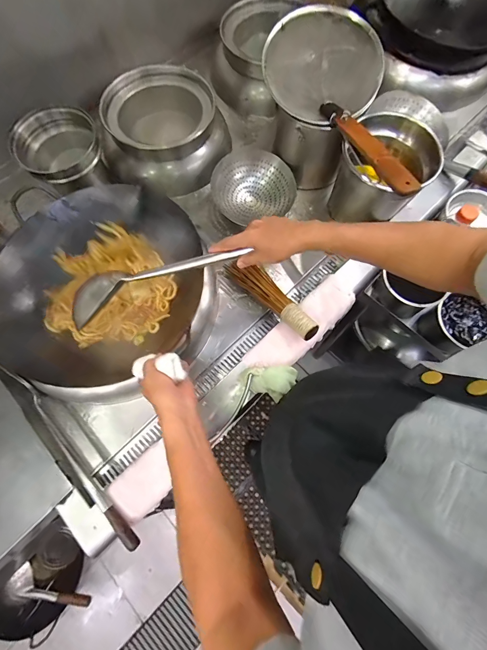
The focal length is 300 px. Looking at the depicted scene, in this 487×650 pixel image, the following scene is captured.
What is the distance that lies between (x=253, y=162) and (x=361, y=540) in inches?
37.11

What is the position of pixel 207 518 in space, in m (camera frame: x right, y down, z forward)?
(-0.043, 0.229, 0.357)

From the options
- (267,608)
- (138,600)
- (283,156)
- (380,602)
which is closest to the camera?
(380,602)

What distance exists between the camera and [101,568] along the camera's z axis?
4.212 feet

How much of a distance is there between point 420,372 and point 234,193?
2.567ft

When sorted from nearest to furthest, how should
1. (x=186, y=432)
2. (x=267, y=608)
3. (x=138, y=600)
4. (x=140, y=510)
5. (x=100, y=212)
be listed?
(x=267, y=608), (x=186, y=432), (x=140, y=510), (x=100, y=212), (x=138, y=600)

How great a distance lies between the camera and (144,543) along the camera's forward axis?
143.3 centimetres

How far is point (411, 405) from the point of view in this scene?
25.6 centimetres

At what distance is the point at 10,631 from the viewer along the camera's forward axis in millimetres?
1096

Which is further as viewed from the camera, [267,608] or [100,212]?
[100,212]

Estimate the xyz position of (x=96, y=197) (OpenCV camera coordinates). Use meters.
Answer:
(-0.342, -0.297, 0.699)

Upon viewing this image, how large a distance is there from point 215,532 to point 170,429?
143 mm

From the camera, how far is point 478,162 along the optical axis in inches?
36.21

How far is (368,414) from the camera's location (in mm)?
288

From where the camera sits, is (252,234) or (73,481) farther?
(73,481)

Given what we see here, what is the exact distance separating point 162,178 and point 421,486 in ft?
3.218

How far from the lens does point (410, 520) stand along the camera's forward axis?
197 millimetres

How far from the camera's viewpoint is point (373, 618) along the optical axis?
6.99 inches

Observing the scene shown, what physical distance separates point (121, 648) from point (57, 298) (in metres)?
1.476

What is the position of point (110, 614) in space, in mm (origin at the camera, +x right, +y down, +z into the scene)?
(-547, 1187, 1229)

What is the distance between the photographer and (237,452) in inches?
55.30

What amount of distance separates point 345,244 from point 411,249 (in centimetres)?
8.6

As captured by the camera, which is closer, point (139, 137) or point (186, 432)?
point (186, 432)
